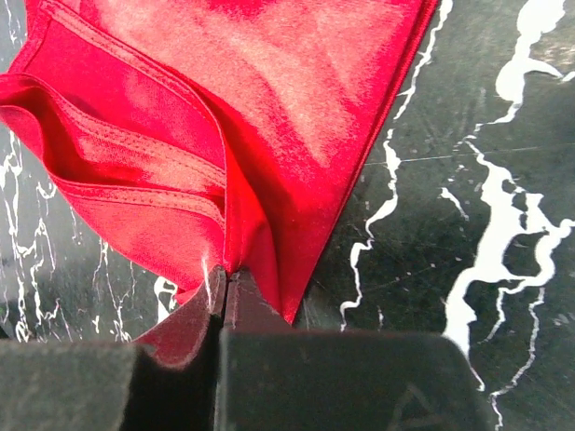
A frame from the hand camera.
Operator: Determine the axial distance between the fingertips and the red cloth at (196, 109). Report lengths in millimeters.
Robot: 71
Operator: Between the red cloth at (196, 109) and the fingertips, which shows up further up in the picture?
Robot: the red cloth at (196, 109)
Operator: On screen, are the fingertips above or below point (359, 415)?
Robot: above
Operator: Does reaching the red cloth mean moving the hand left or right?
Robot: left
